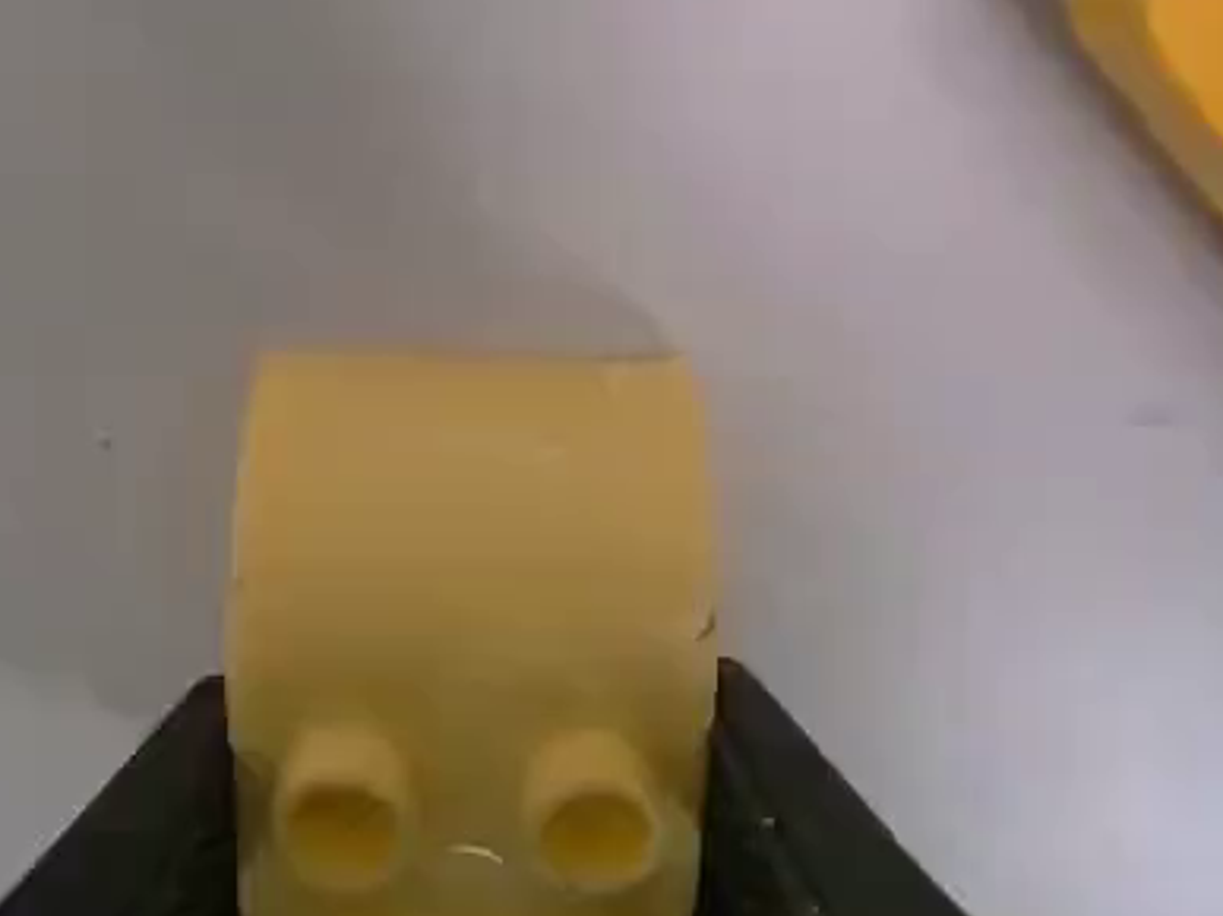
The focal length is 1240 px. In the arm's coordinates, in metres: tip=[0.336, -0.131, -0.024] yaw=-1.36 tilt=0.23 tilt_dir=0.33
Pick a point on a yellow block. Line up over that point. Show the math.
Yellow block: at (472, 541)
Spot straight below the gripper: (472, 734)
Error right in the picture ≈ 0.001 m
Error up in the picture ≈ 0.023 m
Picture right, in the arm's axes = (cos(yaw), sin(yaw)) = (cos(-1.36), sin(-1.36)) = (0.209, -0.978)
Picture up, in the arm's axes = (-sin(yaw), cos(yaw)) = (0.978, 0.209)
Move = error right · picture right + error up · picture up = 0.001 · (0.209, -0.978) + 0.023 · (0.978, 0.209) = (0.023, 0.004) m
Goal = tip + move = (0.336, -0.131) + (0.023, 0.004) = (0.359, -0.127) m
Distance to move = √(0.023² + 0.004²) = 0.023 m
Lined up already (within 0.02 m)? 0.023 ≥ 0.02, so no
